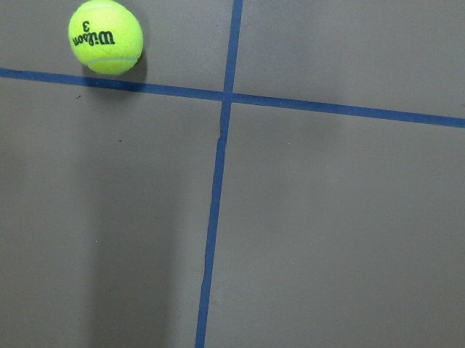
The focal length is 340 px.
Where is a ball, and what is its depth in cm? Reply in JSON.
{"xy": [105, 36], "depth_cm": 30.0}
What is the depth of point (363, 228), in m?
0.366
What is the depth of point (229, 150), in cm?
36.4
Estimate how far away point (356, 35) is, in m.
0.363
